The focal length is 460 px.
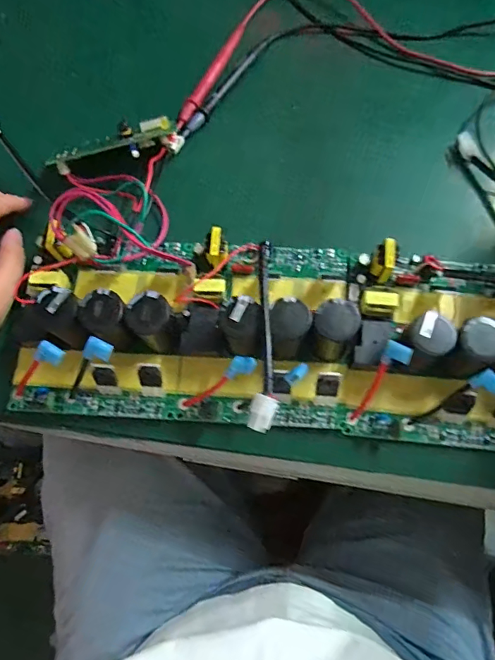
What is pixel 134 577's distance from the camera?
428mm

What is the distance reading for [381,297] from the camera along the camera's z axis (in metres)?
0.327

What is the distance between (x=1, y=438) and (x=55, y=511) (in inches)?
20.75

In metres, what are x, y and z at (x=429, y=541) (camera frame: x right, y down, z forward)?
(0.196, 0.227, 0.495)

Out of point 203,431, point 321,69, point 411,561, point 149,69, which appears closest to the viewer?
point 203,431

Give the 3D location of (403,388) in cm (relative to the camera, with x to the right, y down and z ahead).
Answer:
(11.2, 4.2, 33.2)

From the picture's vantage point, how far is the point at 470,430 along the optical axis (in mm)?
321

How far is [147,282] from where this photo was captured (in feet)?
1.188

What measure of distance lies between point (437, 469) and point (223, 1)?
2.178ft

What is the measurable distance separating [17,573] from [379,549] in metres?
0.593

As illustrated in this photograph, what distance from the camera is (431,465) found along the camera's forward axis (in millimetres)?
332

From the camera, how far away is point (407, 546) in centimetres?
48.1

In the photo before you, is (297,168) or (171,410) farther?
(297,168)

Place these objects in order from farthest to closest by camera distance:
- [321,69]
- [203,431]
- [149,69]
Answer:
[149,69] → [321,69] → [203,431]

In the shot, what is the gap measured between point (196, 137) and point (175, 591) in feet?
1.382

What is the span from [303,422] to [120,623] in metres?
0.266

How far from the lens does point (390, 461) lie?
1.080ft

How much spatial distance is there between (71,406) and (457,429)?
10.87 inches

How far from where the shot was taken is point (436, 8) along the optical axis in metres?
0.466

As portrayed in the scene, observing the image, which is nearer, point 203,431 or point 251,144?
point 203,431

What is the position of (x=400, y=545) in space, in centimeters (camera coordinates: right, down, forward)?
(15.9, 22.5, 48.0)

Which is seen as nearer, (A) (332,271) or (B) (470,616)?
(A) (332,271)

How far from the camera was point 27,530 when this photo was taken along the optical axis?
0.731 metres
